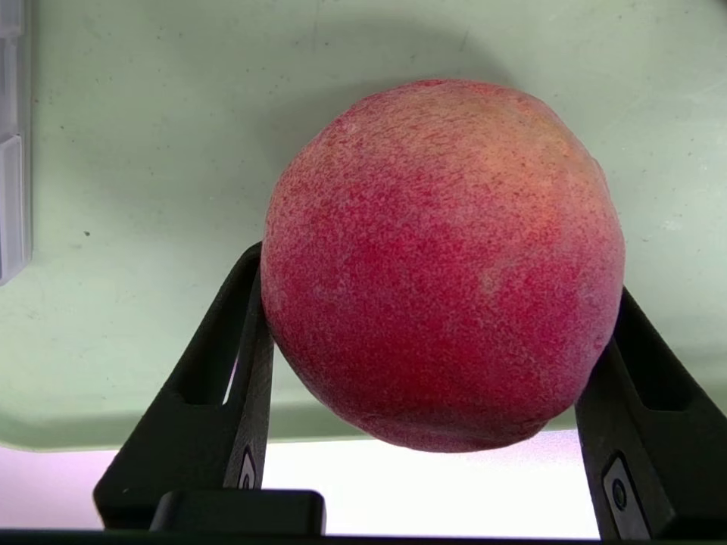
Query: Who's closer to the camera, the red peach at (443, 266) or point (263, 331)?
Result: the red peach at (443, 266)
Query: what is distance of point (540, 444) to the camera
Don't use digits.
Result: one hundred eighty-five millimetres
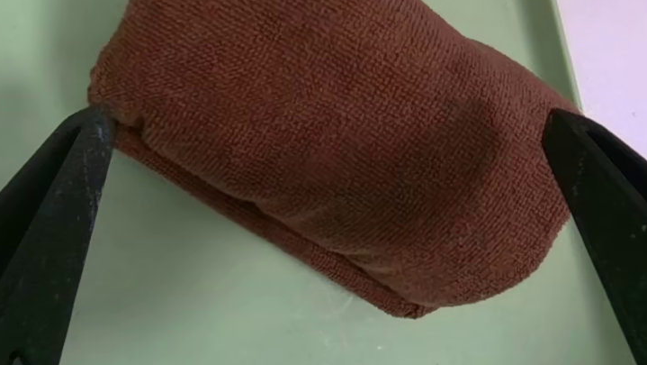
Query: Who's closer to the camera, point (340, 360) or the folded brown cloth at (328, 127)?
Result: the folded brown cloth at (328, 127)
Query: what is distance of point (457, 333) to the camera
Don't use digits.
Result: two hundred twelve millimetres
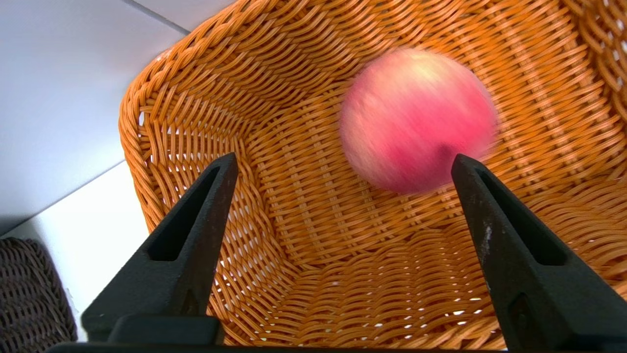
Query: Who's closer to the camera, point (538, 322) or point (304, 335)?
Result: point (538, 322)
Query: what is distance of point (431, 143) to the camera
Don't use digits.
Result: one hundred fifty-nine millimetres
